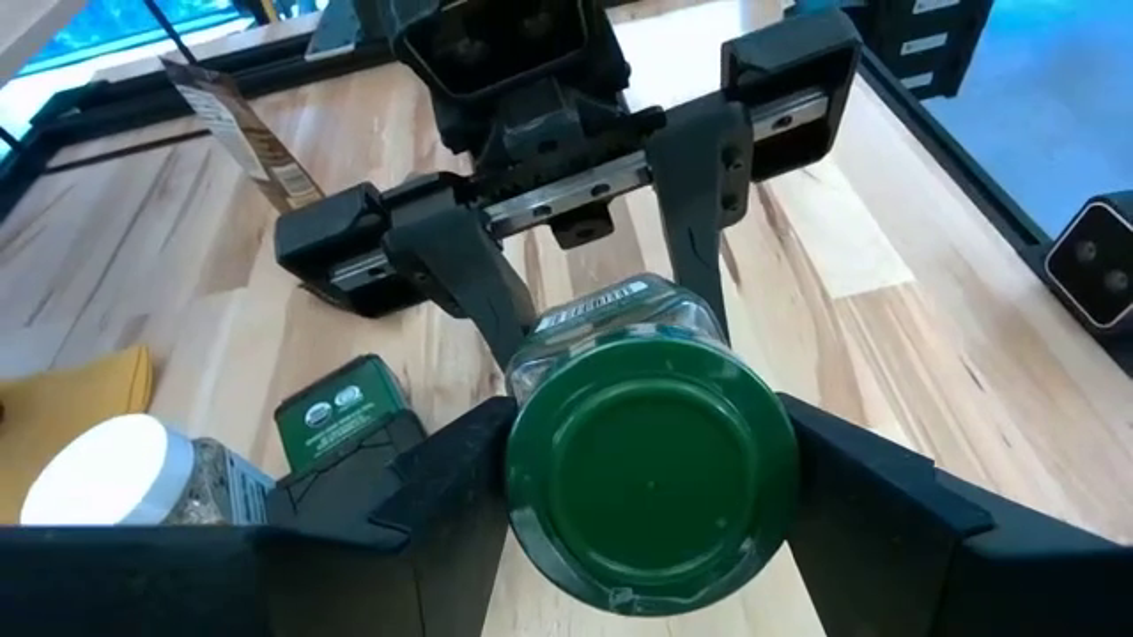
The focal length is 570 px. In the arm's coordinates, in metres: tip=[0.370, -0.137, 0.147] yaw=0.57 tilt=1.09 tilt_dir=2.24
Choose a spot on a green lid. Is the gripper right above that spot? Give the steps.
Green lid: pixel (648, 462)
Where the gripper would land: (624, 423)
Offset right in the image ≈ 0.004 m
Offset up in the image ≈ -0.017 m
Image right, in the arm's axes = (cos(yaw), sin(yaw)) = (cos(0.57), sin(0.57)) = (0.842, 0.540)
Image up, in the arm's axes = (-sin(yaw), cos(yaw)) = (-0.540, 0.842)
Move = offset right * image right + offset up * image up = 0.004 * (0.842, 0.540) + (-0.017) * (-0.540, 0.842) = (0.013, -0.012) m
New position = tip + move = (0.370, -0.137) + (0.013, -0.012) = (0.383, -0.149) m
Length of the move = sqrt(0.013^2 + (-0.012)^2) = 0.018 m
Lined up (within 0.02 m)? 0.018 < 0.02, so yes
